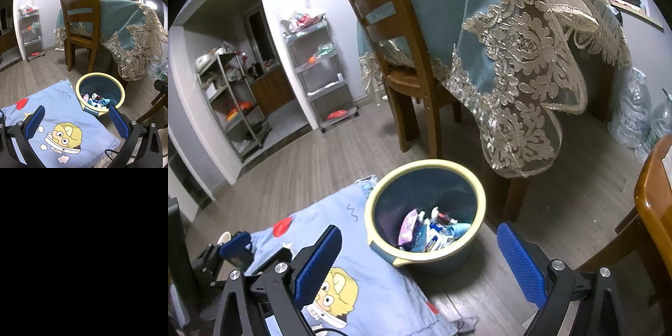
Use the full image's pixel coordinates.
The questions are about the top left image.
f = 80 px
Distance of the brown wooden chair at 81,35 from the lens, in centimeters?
~60.9 centimeters

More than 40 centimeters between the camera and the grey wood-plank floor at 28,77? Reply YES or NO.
YES

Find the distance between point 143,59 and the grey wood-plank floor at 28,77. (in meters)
~1.116 meters

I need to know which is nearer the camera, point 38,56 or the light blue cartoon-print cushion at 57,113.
The light blue cartoon-print cushion at 57,113

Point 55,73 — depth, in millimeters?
~897 millimeters

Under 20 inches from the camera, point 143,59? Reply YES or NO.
YES

